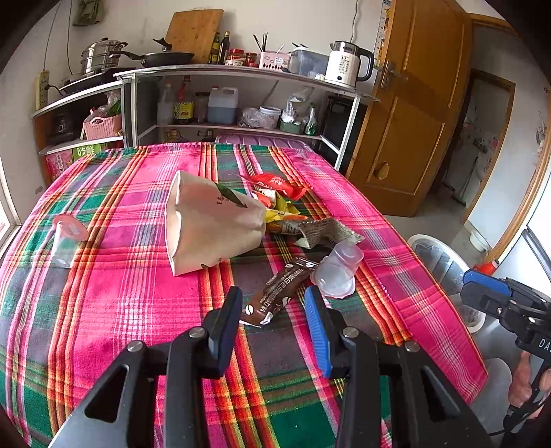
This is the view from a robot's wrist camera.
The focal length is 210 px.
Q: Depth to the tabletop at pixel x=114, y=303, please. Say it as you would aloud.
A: thirteen centimetres
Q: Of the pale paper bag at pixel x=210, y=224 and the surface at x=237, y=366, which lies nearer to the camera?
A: the surface at x=237, y=366
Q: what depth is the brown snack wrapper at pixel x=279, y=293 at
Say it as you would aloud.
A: seventeen centimetres
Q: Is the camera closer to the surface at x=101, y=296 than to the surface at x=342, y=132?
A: yes
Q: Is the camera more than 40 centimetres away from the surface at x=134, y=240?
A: no
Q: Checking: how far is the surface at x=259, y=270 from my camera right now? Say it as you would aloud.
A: nineteen centimetres
